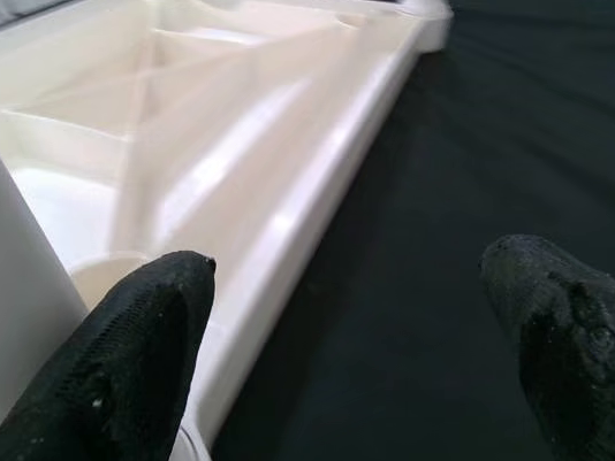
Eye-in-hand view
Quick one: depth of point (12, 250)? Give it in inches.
Somewhere near 2.9 inches.
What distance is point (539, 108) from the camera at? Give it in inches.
Roughly 13.9 inches from the viewpoint.
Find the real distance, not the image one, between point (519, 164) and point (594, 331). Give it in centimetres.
The distance is about 25.7 centimetres.
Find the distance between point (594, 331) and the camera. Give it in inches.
I'd estimate 2.6 inches.
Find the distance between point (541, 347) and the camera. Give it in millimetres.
Somewhere near 79 millimetres.
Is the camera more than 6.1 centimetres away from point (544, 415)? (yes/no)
Yes.
